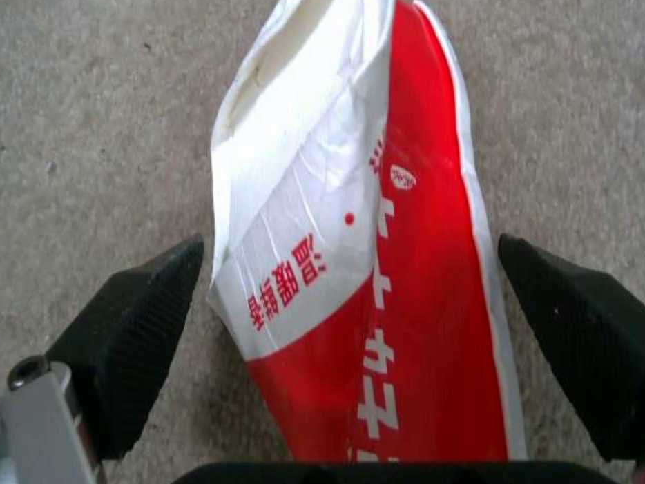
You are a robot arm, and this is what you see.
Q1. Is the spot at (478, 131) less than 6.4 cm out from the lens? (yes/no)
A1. No

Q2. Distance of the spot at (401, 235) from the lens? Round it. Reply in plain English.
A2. The spot at (401, 235) sits about 12 cm away.

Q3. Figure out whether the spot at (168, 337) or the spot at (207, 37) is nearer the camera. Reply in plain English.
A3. The nearer one is the spot at (168, 337).

